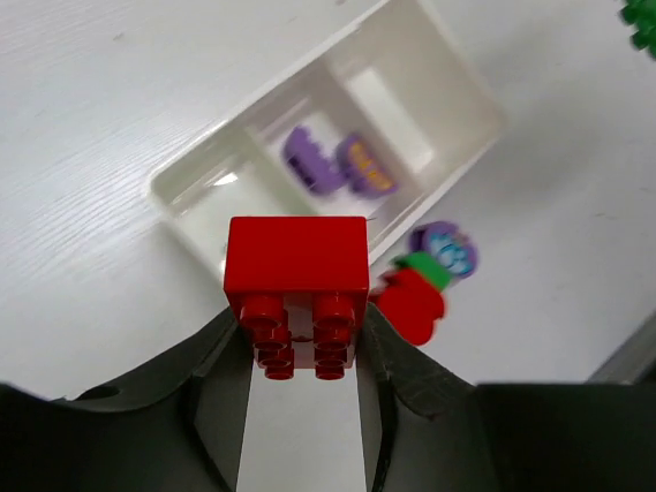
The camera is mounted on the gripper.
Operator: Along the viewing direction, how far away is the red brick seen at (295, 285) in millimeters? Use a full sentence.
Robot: Measured from the camera, the red brick seen at (295, 285) is 97 mm away.
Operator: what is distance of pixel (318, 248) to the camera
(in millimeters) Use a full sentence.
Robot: The range from the camera to pixel (318, 248) is 101 mm.
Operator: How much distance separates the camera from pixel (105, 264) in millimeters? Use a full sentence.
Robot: Seen from the camera, pixel (105, 264) lies at a depth of 353 mm.
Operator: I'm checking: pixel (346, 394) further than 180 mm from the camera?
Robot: Yes
